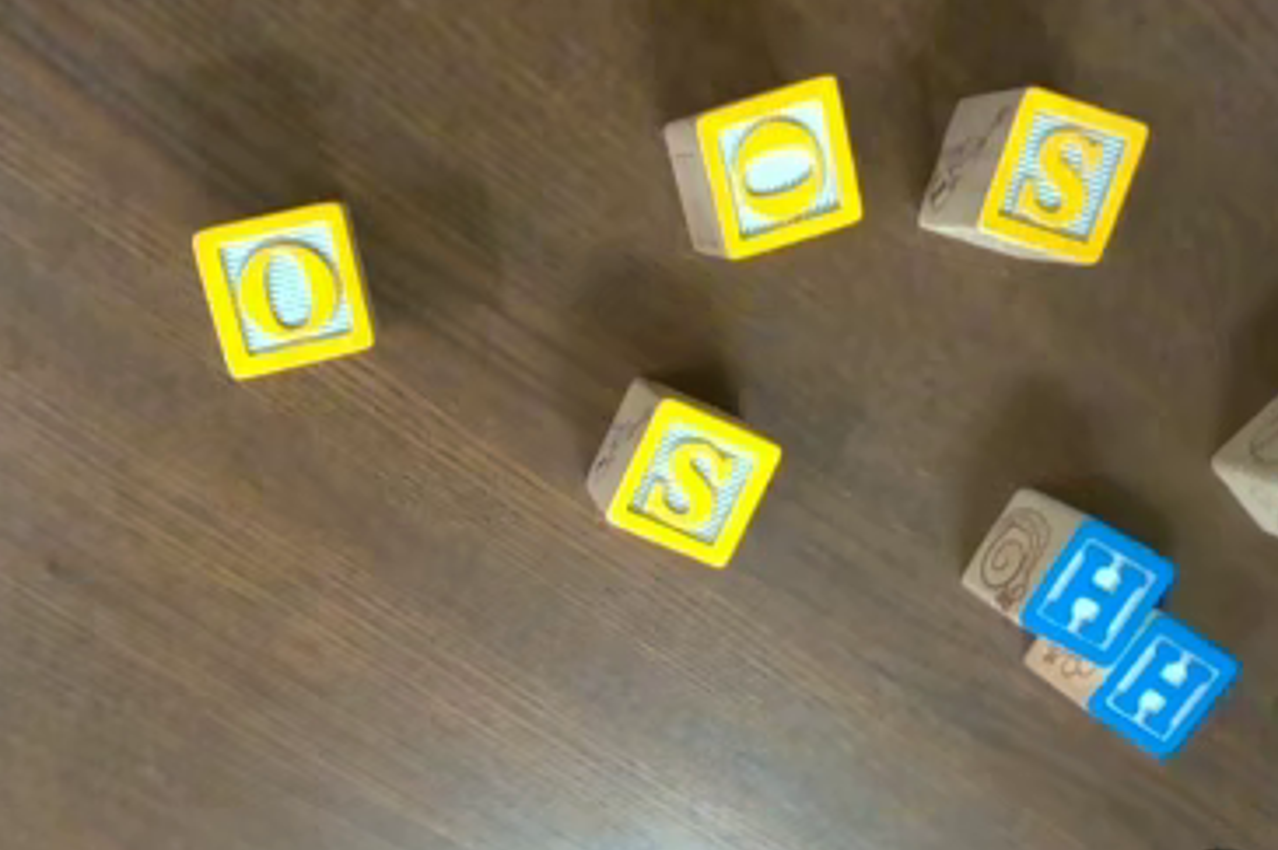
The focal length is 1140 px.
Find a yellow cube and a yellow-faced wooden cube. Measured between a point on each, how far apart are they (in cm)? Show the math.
Yellow cube: pixel (281, 278), depth ≈ 22.9 cm
Yellow-faced wooden cube: pixel (688, 466), depth ≈ 25.0 cm
Offset in the image plane ≈ 9.2 cm
Depth offset = 25.0 - 22.9 = 2.1 cm
Straight-line distance = √(offset in the image plane² + depth offset²) = √(9.2² + 2.1²) = 9.4 cm
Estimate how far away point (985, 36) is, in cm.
26.1
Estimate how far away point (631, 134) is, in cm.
25.8
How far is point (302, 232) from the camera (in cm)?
22.7
